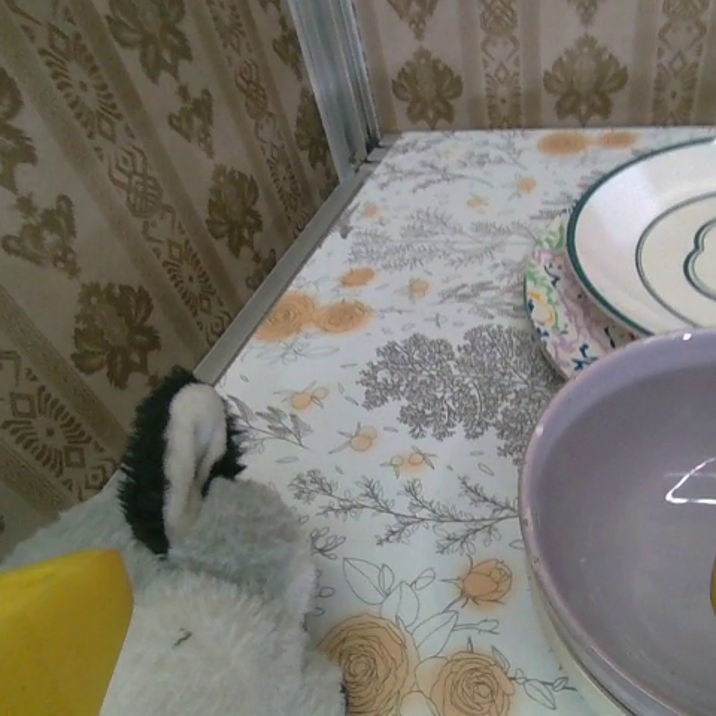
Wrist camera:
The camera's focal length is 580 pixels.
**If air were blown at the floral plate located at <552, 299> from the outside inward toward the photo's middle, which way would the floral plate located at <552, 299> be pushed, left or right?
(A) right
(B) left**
B

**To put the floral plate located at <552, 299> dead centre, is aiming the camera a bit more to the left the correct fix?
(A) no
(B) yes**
A

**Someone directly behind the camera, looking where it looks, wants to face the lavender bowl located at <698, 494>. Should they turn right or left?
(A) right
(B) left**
A

